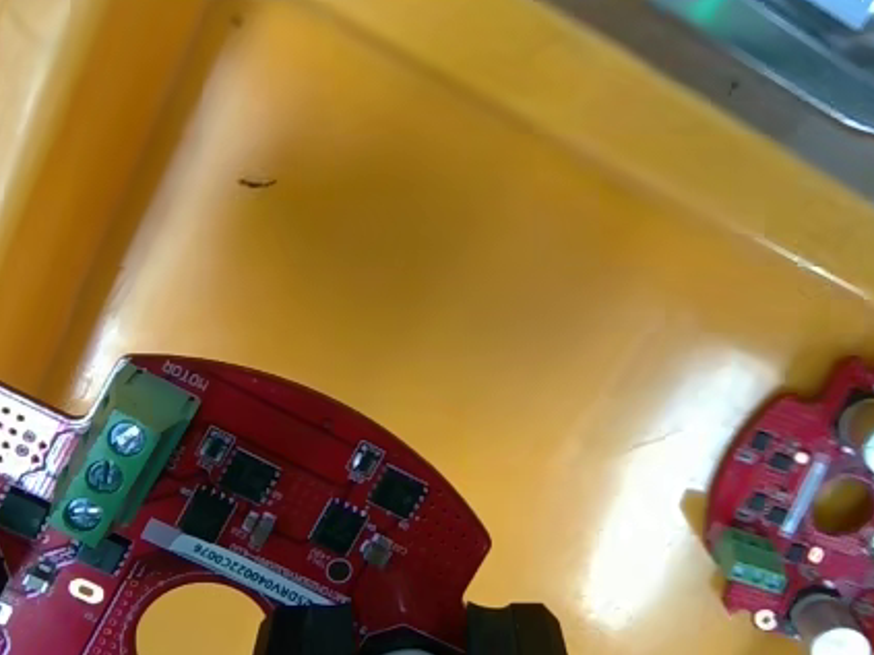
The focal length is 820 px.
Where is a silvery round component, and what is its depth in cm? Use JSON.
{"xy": [831, 635], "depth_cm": 22.8}
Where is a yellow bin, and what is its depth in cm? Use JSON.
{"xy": [174, 85], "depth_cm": 18.4}
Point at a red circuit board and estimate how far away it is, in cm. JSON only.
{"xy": [91, 645], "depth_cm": 10.6}
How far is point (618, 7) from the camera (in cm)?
19.1
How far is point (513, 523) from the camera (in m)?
0.23
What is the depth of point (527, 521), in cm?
23.4
